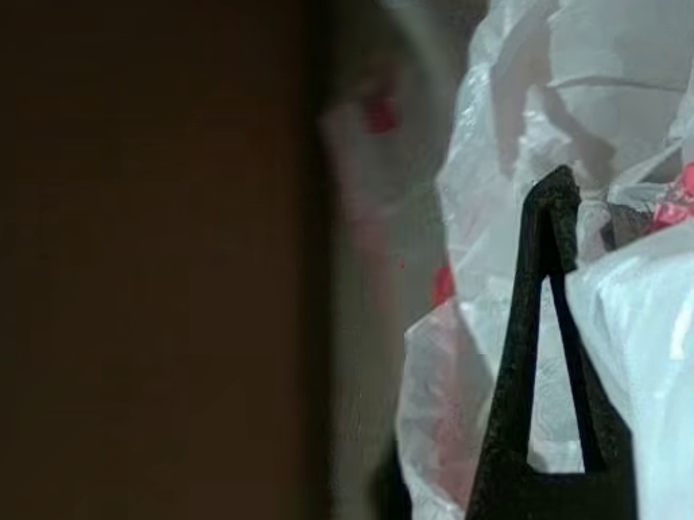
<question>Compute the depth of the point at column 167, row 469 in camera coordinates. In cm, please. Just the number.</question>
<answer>90.8</answer>
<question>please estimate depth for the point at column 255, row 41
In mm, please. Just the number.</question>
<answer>1064</answer>
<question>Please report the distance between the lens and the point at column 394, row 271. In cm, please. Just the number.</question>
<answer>99.5</answer>
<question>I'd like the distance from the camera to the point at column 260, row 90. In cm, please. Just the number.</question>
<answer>106.2</answer>
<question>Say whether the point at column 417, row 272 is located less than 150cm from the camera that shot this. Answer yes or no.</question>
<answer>yes</answer>
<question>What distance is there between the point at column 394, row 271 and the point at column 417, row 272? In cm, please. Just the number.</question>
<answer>3.4</answer>
